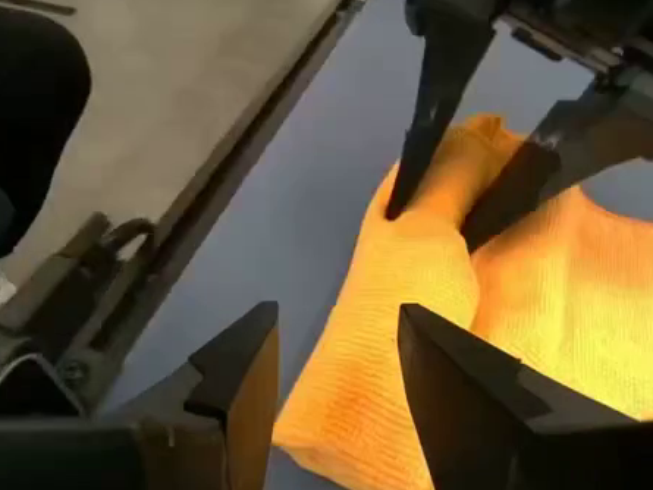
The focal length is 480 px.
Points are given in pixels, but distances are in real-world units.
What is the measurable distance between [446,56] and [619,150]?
65mm

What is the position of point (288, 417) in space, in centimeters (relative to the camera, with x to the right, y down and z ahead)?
(-1.1, 4.9, 13.4)

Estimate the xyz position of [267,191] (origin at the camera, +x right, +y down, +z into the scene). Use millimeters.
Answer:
(-26, -23, 204)

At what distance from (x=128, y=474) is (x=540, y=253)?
0.199 meters

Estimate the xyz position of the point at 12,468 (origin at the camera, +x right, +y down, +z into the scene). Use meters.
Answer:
(-0.023, 0.016, 0.032)

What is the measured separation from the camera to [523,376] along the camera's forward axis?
0.071 metres

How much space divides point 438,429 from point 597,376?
0.123m

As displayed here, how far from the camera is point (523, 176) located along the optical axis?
17.6 cm

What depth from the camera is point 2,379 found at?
8.7cm

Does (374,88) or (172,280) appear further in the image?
(374,88)

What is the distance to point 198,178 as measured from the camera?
0.649 feet

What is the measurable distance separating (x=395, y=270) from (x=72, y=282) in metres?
0.099

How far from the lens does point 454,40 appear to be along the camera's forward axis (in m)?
0.163

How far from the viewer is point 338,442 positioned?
129 mm

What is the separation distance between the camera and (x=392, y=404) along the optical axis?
0.445 ft

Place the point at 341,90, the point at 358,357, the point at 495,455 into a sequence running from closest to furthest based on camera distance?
the point at 495,455 < the point at 358,357 < the point at 341,90

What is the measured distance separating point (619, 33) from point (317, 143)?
13.1 cm

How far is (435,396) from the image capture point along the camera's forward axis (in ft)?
0.279

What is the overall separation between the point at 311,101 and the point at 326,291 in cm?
11.7

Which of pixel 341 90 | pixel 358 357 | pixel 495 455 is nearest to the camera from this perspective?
pixel 495 455

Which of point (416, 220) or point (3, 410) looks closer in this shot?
point (3, 410)

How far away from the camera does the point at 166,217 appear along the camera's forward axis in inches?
7.15
